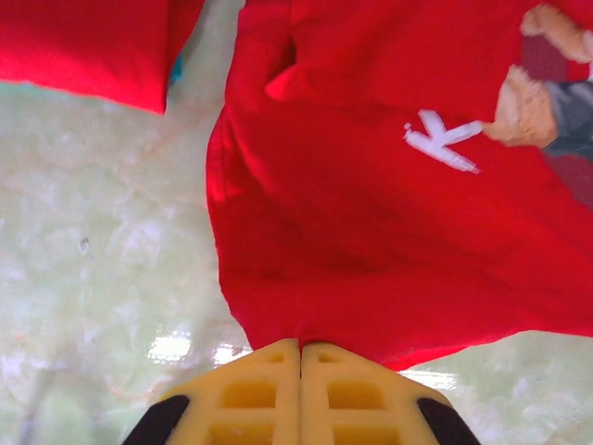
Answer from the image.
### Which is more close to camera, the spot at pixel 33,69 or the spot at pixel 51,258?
The spot at pixel 33,69.

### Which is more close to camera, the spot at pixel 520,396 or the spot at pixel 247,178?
The spot at pixel 247,178.

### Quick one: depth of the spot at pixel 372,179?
Approximately 25.8 cm.

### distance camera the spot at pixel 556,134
Approximately 27.8 cm.

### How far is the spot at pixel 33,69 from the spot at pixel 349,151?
Approximately 19.0 cm.

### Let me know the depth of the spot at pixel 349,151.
Approximately 25.4 cm.

